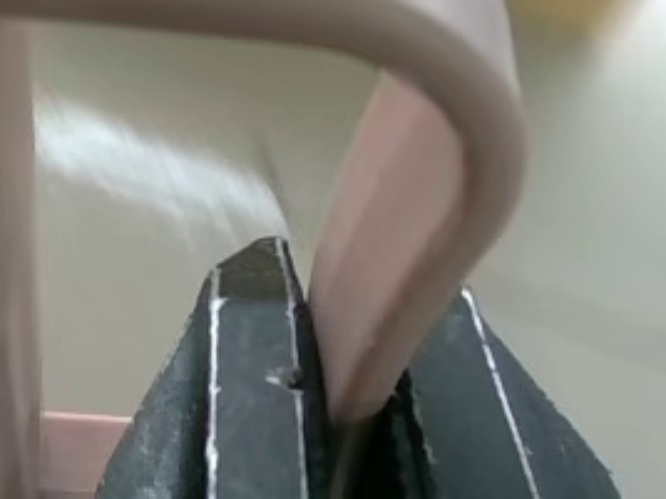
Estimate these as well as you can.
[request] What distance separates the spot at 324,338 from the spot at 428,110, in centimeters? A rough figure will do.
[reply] About 2 centimeters
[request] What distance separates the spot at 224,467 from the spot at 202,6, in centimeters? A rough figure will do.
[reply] About 3 centimeters
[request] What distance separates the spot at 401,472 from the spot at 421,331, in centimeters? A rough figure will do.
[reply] About 1 centimeter
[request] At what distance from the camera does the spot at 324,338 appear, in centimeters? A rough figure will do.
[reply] About 7 centimeters
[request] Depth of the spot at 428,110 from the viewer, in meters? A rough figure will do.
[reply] About 0.06 meters
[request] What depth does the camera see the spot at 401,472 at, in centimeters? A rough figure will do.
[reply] About 7 centimeters
